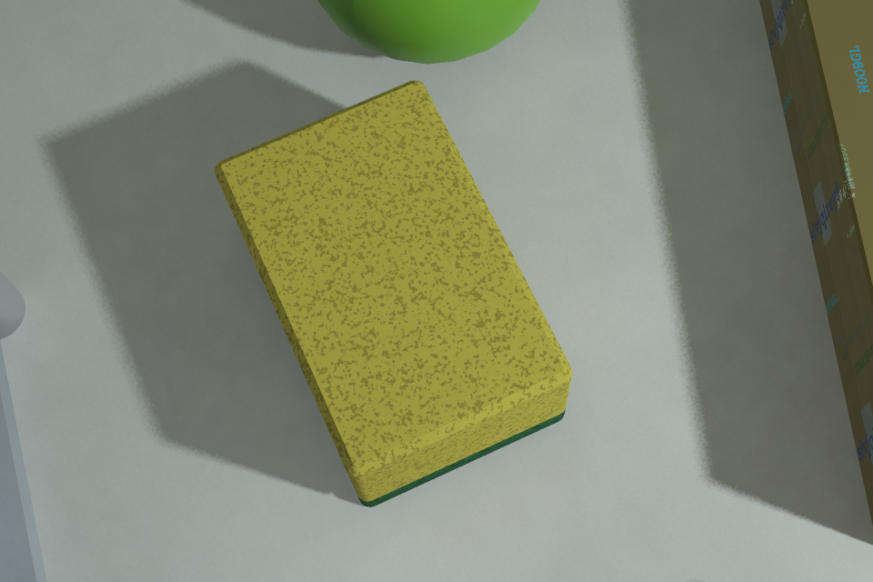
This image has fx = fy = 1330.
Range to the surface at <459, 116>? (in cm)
36.3 centimetres
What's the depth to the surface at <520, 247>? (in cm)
34.8 centimetres
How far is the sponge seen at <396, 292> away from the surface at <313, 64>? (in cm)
9.4 centimetres
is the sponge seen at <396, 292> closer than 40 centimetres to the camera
yes
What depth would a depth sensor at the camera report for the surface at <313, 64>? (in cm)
37.0 centimetres
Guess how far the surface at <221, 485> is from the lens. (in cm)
32.9 centimetres
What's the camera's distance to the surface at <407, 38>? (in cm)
33.3 centimetres
